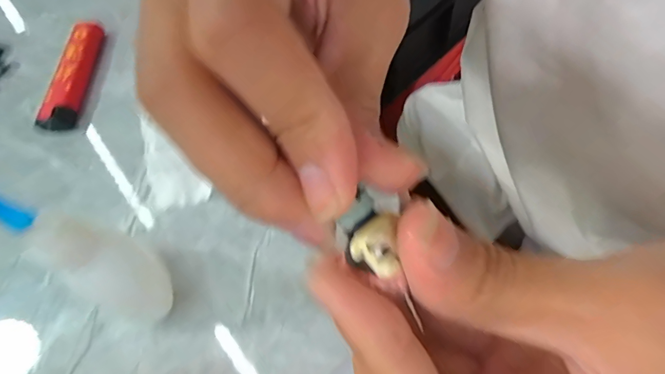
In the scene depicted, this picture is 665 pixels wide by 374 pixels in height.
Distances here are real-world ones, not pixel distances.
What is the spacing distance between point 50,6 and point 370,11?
28.1 centimetres

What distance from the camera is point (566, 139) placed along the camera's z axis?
8.25 inches

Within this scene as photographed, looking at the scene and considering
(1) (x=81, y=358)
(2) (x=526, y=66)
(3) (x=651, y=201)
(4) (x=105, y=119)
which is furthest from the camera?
(4) (x=105, y=119)

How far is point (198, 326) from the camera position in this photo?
164 mm

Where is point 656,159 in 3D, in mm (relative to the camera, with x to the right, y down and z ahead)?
(139, -12, 173)

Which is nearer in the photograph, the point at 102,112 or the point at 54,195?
the point at 54,195

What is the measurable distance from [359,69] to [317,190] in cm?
3.5

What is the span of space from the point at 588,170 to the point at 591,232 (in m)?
0.049

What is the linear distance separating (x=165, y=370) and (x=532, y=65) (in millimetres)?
216

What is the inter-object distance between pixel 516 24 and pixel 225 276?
18.2 centimetres

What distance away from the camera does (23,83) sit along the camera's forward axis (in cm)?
24.2

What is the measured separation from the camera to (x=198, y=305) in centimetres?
16.8

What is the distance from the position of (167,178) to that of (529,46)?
18.8 cm

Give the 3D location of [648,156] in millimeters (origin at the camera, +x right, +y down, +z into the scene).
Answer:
(137, -13, 175)

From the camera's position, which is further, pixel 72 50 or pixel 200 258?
pixel 72 50

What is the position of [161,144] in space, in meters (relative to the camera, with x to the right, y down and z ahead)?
(-0.088, -0.022, 0.207)

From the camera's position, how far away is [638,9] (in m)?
0.153

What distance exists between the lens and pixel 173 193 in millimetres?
193

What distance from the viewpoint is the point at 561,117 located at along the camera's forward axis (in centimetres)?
20.5

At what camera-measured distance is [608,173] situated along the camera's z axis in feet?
0.650

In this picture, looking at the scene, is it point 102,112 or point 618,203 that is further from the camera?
point 102,112

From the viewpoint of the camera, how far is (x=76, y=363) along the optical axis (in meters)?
0.161

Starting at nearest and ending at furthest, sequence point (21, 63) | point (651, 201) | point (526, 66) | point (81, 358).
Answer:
point (81, 358) → point (651, 201) → point (526, 66) → point (21, 63)
